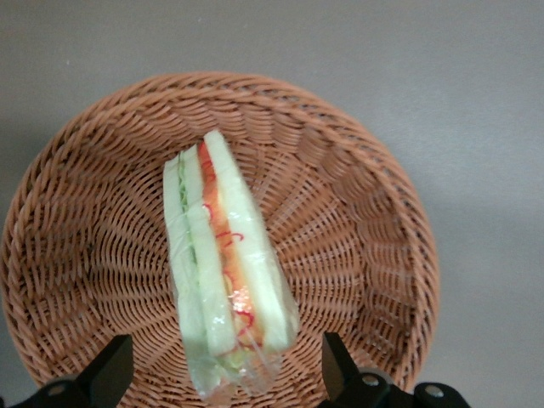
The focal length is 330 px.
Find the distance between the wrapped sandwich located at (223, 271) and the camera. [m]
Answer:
It's 0.161 m away.
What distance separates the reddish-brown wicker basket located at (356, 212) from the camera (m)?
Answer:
The depth is 0.239 m.
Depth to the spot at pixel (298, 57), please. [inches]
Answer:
Its depth is about 9.4 in.
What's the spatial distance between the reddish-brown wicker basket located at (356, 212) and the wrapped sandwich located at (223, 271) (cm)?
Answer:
About 11.9 cm, straight-line.
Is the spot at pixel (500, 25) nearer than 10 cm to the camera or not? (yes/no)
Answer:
No.
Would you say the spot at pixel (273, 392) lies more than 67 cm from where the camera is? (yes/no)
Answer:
No.
